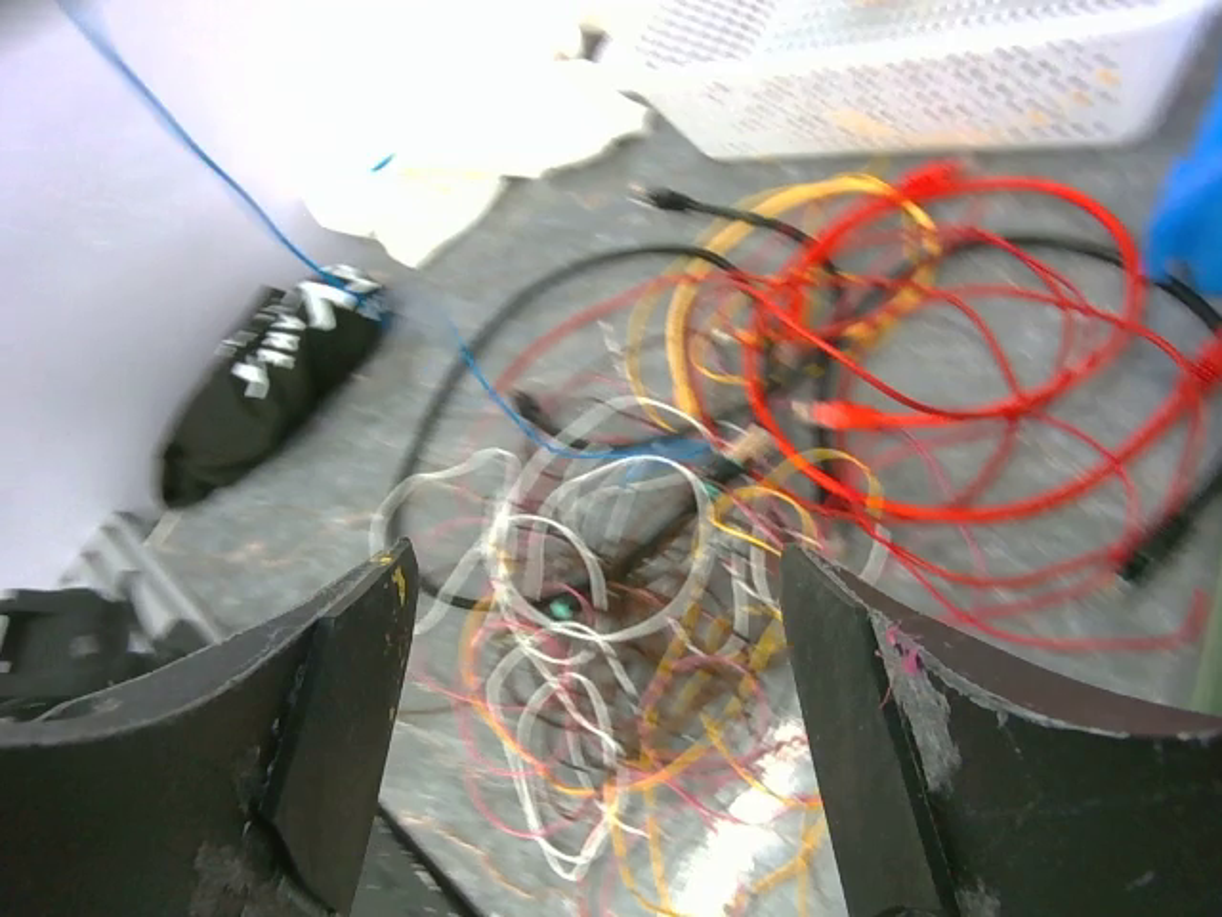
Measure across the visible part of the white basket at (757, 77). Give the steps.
True size ≈ 29.0 cm
Edge pixels: (623, 79), (1175, 79)
Apparent size = 1175 − 623 = 552 px
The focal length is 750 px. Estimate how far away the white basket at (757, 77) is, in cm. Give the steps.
Distance from the camera = focal length × true size / apparent size = 750 × 29.0 / 552 = 39.4 cm
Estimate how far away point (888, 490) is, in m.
0.367
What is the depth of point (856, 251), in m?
0.446
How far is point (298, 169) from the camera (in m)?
0.757
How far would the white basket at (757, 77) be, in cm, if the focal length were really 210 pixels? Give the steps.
Distance from the camera = focal length × true size / apparent size = 210 × 29.0 / 552 = 11.0 cm
